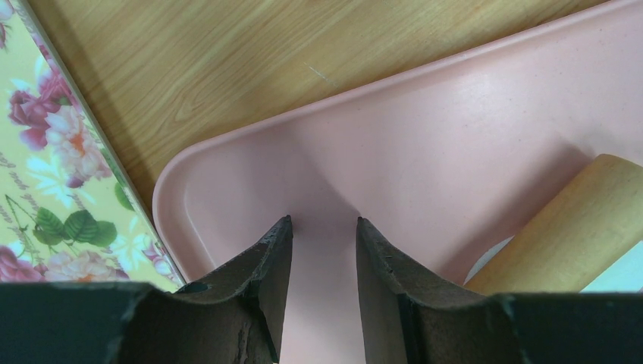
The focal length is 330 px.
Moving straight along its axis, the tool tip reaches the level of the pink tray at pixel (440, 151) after 19 mm.
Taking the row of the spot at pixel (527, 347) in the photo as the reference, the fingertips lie above it.
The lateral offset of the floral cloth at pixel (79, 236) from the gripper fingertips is 116 mm to the left.
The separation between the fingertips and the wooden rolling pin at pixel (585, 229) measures 106 mm.
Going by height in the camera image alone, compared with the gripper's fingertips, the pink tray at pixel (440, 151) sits higher.
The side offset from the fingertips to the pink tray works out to 50 mm to the right.
